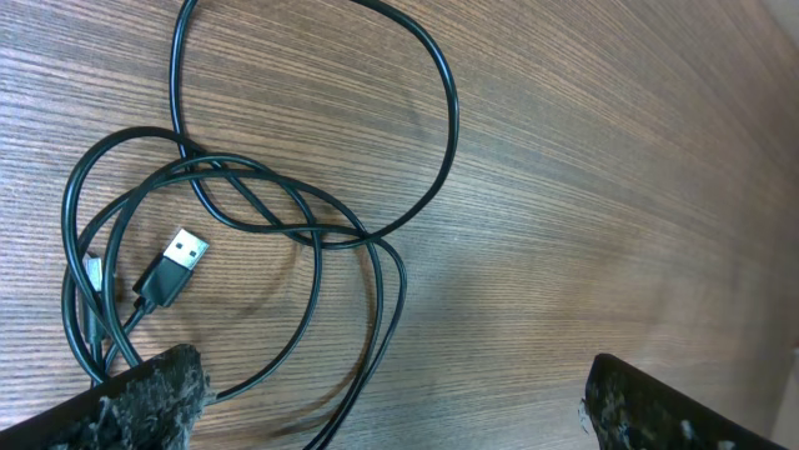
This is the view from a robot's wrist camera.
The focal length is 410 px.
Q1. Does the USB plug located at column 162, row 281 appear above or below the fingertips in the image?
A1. Above

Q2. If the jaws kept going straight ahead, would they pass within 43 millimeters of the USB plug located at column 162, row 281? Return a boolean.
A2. False

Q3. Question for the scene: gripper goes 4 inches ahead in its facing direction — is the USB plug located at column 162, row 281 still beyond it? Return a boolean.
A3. False

